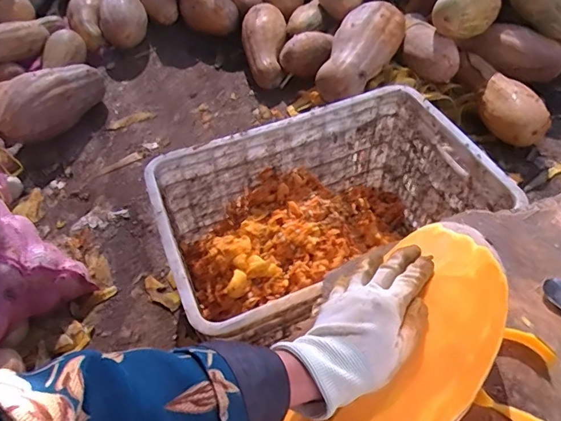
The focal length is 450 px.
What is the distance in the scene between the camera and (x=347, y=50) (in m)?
1.159

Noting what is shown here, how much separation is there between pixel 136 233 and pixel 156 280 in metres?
0.138

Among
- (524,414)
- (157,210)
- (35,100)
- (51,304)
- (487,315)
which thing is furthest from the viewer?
(35,100)

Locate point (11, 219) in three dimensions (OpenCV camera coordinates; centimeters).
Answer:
(-50.3, 1.7, 81.2)

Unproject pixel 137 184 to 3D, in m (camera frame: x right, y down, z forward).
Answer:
(-0.347, -0.063, 1.069)

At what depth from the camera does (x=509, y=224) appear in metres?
0.624

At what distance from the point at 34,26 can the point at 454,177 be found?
46.55 inches

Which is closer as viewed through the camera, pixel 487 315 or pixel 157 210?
pixel 487 315

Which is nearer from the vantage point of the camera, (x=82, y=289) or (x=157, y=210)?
(x=157, y=210)

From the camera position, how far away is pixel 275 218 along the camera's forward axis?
789mm

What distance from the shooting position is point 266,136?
0.794 meters

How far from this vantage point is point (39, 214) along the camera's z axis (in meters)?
1.013

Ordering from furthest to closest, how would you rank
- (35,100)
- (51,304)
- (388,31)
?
(388,31), (35,100), (51,304)

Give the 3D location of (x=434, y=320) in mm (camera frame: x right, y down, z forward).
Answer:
(135, 96, 400)

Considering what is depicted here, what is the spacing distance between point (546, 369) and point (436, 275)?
19.7 cm

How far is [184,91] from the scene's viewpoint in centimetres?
126.1

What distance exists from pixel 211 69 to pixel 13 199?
65.9 cm

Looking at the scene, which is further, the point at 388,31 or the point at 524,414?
the point at 388,31

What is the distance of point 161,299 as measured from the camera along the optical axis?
2.903 ft

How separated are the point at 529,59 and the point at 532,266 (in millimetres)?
809

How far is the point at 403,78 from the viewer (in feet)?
3.961

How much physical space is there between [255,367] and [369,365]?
0.304 ft

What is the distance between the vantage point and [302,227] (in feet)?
2.528
